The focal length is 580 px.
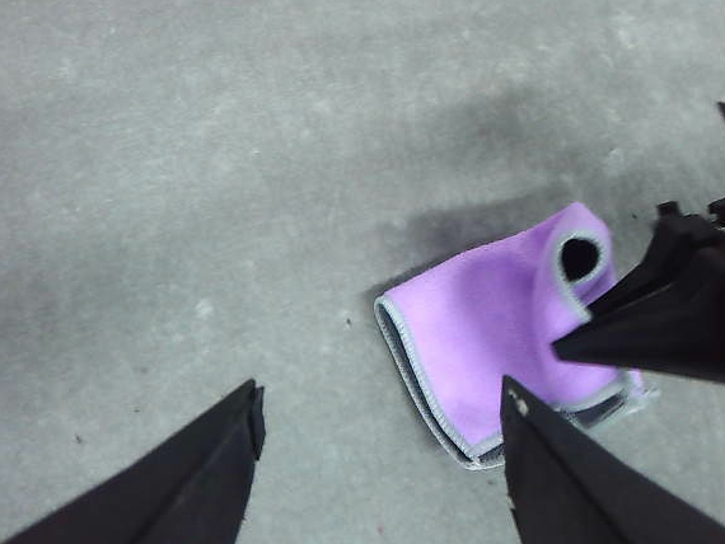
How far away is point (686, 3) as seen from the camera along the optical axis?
1.533ft

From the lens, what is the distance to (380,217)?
359 mm

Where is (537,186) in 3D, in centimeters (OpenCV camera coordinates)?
(11.9, -5.9, 39.0)

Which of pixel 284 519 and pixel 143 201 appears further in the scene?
pixel 143 201

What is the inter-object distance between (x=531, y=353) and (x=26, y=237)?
0.28m

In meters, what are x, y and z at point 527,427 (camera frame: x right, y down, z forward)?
(0.030, 0.028, 0.106)

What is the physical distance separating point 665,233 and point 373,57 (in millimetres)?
221

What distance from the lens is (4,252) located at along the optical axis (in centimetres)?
30.5

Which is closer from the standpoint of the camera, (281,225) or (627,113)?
(281,225)

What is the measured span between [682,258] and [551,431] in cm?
18.2

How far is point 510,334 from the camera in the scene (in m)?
0.34

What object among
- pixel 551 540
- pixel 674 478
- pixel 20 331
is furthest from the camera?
pixel 674 478

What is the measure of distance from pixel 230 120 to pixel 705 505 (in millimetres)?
383

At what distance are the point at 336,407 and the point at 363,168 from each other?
5.80 inches

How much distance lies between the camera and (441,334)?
331 mm

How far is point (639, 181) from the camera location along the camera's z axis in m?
0.41

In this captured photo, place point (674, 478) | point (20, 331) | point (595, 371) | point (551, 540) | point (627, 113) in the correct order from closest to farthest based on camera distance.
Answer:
point (551, 540) → point (20, 331) → point (595, 371) → point (674, 478) → point (627, 113)

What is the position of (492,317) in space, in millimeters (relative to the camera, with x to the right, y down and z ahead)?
(77, 27, 340)

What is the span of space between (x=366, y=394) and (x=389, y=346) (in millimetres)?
30

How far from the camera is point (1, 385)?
291mm

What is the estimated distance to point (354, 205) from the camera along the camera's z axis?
0.36 m

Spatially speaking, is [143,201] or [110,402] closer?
[110,402]

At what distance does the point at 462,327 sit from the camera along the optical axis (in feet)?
1.10
